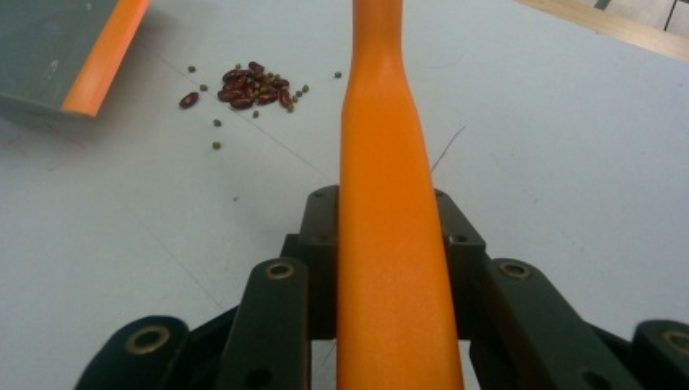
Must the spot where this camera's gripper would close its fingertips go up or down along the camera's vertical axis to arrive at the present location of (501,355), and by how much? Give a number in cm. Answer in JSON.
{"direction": "down", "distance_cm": 2.3}

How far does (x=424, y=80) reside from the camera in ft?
0.902

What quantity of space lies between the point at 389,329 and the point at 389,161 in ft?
0.136

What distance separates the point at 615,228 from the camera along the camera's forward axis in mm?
203

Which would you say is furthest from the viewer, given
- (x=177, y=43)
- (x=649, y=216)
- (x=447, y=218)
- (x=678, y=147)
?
(x=177, y=43)

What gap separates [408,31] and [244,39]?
144mm

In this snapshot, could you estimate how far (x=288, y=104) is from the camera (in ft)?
0.817

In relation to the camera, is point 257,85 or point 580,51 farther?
point 580,51

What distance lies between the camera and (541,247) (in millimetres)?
194

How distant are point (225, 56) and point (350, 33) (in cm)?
10.8

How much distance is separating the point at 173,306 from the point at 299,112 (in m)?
0.145

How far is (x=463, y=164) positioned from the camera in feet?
0.741

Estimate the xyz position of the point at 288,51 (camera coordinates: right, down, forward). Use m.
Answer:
(-0.046, -0.118, 0.290)

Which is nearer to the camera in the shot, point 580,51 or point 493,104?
point 493,104

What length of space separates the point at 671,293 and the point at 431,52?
22.8 cm

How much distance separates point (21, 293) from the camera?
6.62 inches

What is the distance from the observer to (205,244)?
0.187 meters

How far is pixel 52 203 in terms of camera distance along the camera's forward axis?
0.197 m

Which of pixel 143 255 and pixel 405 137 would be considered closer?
pixel 405 137

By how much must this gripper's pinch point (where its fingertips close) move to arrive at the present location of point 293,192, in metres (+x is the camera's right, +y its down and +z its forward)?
(-0.039, -0.008, 0.096)

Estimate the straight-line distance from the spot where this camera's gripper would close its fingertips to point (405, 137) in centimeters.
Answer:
2.9

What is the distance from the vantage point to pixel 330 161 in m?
0.223

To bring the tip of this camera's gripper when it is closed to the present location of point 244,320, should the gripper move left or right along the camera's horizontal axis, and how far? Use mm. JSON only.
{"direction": "left", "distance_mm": 25}

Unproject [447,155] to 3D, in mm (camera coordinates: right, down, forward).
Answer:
(68, -26, 230)

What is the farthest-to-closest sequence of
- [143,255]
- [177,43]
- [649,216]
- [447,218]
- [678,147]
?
[177,43]
[678,147]
[649,216]
[143,255]
[447,218]

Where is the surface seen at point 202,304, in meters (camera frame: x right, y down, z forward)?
(-0.068, 0.053, 0.169)

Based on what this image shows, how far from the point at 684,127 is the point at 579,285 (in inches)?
6.77
